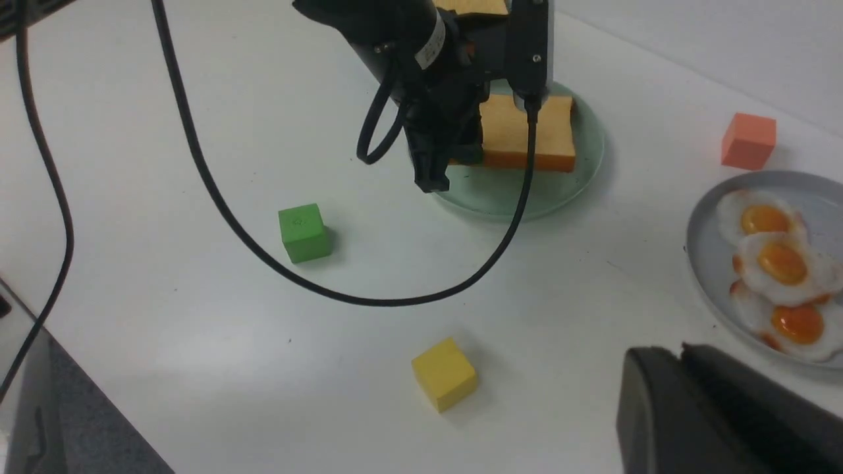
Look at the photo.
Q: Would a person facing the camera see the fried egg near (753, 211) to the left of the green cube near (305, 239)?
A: yes
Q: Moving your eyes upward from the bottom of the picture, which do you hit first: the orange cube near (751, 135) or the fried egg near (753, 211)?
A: the fried egg
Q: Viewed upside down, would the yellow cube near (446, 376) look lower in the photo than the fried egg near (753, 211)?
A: no
